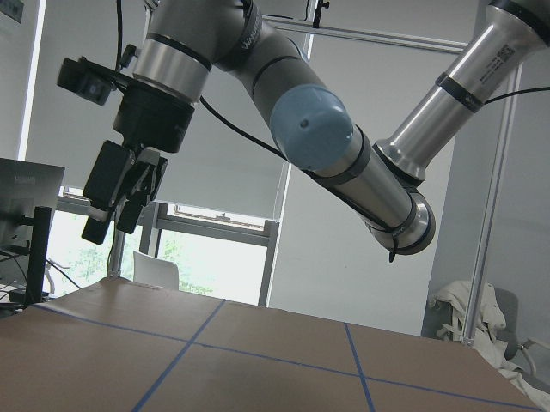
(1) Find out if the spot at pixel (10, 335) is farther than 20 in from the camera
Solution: Yes.
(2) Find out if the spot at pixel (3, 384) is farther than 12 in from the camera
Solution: Yes.
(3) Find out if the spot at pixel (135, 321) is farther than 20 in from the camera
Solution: Yes.
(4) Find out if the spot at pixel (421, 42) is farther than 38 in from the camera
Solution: Yes.
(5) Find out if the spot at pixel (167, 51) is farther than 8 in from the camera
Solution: Yes.
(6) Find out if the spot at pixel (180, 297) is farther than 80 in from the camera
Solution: No.
